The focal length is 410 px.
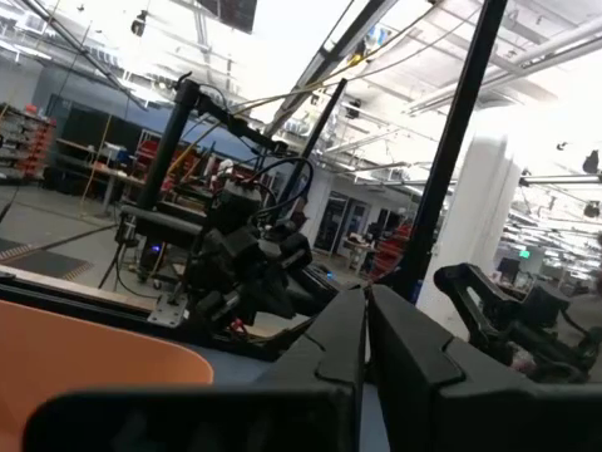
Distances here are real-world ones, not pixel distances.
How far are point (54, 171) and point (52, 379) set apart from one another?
4810 millimetres

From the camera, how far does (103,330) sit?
399 mm

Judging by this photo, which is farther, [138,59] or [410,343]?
[138,59]

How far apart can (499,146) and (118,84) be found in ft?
13.267

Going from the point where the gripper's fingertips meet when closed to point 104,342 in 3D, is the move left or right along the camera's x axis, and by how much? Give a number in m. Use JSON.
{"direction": "left", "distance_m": 0.205}

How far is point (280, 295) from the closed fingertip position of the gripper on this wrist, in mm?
512

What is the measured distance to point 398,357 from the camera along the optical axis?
74 millimetres

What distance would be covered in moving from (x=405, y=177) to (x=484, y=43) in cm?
427.3

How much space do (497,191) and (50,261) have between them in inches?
129.17

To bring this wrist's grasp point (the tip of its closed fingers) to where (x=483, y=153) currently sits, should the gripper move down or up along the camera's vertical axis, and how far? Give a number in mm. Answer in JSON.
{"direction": "up", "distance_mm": 638}

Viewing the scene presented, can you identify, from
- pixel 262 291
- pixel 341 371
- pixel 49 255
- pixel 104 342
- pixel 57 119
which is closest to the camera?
pixel 341 371

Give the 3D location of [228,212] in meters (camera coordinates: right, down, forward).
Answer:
(-0.105, -0.019, 0.611)

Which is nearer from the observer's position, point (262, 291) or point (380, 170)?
point (262, 291)

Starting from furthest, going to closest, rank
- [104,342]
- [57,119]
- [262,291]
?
[57,119] → [262,291] → [104,342]

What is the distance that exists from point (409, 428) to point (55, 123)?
209.52 inches

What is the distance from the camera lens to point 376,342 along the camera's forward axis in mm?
89

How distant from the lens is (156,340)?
403mm

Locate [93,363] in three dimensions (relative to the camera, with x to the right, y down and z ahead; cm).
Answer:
(-19.7, 13.1, 39.8)

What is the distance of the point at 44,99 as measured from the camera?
451.8 centimetres

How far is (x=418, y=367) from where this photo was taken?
0.063m

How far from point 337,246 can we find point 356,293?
15.485 ft

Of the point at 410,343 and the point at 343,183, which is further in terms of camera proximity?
the point at 343,183

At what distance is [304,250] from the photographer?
62.6 cm

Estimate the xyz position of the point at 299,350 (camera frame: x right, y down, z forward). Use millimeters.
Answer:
(0, 21, 69)

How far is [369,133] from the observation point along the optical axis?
15.275 feet

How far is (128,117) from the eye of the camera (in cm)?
471.0

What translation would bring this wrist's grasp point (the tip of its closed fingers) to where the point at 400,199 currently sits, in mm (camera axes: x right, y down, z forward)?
(1193, -345, 4738)
